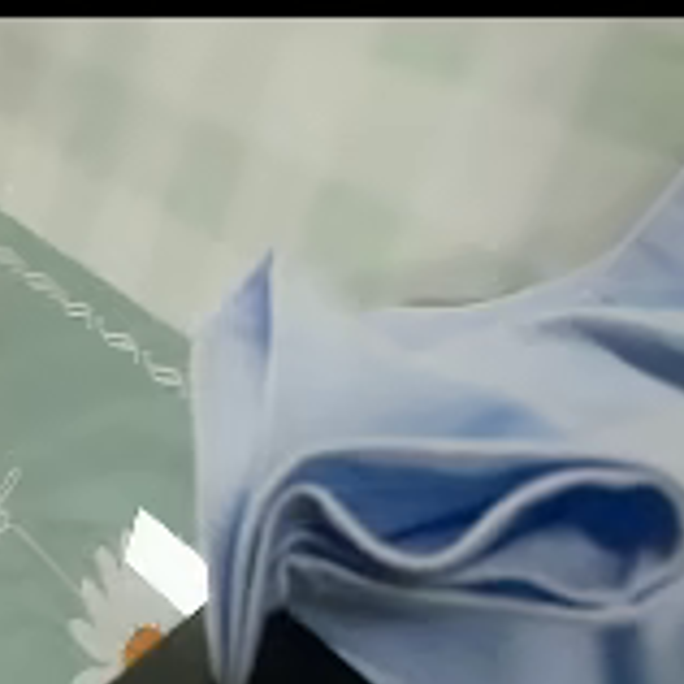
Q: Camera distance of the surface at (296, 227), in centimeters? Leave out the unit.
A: 35
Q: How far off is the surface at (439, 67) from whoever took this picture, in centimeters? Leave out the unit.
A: 32
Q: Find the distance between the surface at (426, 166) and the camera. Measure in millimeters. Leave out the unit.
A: 318
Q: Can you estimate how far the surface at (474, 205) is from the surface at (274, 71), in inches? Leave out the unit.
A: 4
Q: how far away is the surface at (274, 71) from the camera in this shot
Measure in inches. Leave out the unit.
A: 14
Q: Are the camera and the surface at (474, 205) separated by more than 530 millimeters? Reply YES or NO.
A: NO
